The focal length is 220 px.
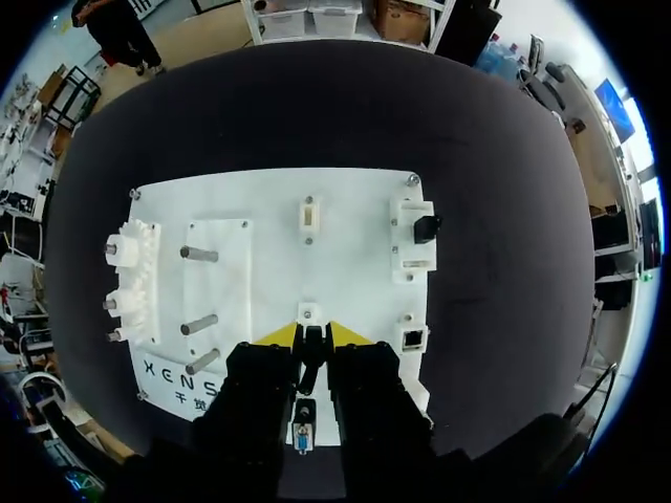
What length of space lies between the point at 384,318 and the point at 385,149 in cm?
14.5

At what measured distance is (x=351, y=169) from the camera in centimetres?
17.4

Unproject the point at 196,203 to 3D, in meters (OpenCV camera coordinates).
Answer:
(-0.113, -0.037, 0.173)

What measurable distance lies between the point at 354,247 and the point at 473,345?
15.2cm

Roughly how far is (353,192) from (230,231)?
0.335ft

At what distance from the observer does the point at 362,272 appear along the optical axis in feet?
0.538

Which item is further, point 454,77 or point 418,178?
point 454,77

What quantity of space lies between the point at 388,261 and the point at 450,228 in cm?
6.9

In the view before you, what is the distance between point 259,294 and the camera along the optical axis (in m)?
0.163

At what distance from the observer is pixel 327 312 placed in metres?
0.162

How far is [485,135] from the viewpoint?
18.6 cm

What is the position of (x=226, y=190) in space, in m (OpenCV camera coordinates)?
(-0.083, -0.047, 0.174)

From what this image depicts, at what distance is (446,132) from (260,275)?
22.8 centimetres

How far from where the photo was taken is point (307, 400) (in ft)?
0.460

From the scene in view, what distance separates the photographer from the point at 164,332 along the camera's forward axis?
0.159 m

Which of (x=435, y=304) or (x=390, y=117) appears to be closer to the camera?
(x=435, y=304)

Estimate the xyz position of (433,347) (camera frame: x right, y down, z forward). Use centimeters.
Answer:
(9.6, 9.0, 16.2)

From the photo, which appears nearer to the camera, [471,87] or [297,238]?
[297,238]

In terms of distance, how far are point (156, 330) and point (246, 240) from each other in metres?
0.134

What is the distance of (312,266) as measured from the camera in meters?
0.165

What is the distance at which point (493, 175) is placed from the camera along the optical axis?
0.180 meters
